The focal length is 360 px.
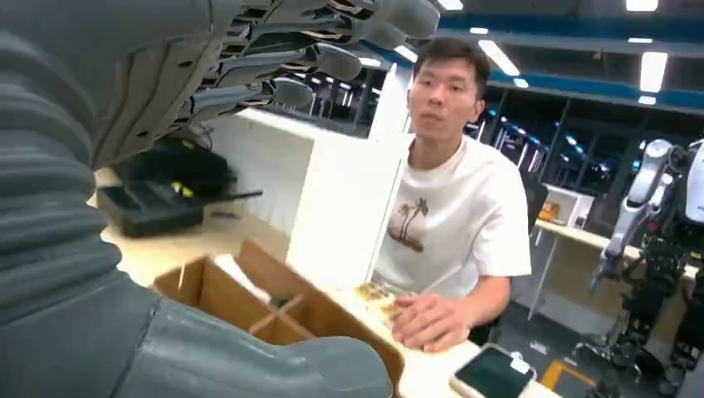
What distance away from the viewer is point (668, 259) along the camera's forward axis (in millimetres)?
1566

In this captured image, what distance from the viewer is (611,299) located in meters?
2.503

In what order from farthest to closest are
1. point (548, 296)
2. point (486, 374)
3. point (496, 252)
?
1. point (548, 296)
2. point (496, 252)
3. point (486, 374)

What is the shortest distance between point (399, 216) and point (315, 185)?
0.515 metres

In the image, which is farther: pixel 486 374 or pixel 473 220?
pixel 473 220

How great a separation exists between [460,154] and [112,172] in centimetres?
86.0

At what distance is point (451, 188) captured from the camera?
87.4cm

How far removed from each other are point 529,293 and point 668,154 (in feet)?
5.126

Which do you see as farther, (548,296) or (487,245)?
(548,296)

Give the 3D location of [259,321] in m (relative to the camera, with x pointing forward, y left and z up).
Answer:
(0.275, 0.070, -0.092)

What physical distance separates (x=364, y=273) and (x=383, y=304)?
0.238 feet

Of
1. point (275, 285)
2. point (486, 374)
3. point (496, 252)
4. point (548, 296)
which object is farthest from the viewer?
point (548, 296)

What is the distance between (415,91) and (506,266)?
42.7cm

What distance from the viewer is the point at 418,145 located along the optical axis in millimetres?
905

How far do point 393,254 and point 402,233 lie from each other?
0.068 metres

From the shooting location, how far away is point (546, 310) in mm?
2757

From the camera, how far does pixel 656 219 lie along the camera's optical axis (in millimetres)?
1659

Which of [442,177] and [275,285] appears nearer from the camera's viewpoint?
[275,285]

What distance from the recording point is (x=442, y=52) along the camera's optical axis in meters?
0.761

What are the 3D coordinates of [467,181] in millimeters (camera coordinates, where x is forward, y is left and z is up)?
(850, -274, 48)

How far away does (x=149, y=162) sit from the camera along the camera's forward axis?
757 mm

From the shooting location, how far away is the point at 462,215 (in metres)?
0.858

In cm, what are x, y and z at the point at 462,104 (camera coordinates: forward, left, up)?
(77.9, -23.8, 21.0)
